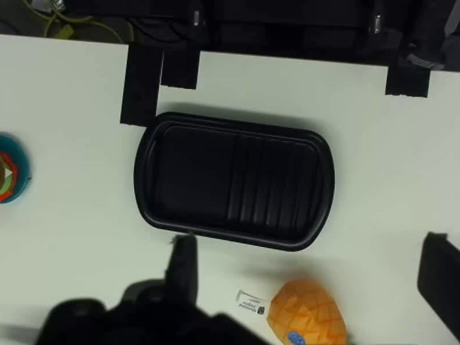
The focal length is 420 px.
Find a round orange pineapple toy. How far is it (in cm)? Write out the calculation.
Pixel: (304, 317)
Opposite edges: (268, 315), (339, 312)
Span in the image = √((339 - 268)² + (315 - 312)²) = 71 px
Actual span ≈ 8.3 cm
Distance = focal length · actual span / span in the image = 420 · 8.3 / 71 = 49.1 cm
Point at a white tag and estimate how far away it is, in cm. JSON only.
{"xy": [250, 302], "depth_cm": 58.2}
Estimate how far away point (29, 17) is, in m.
1.448
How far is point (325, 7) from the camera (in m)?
0.558
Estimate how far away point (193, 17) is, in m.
0.557
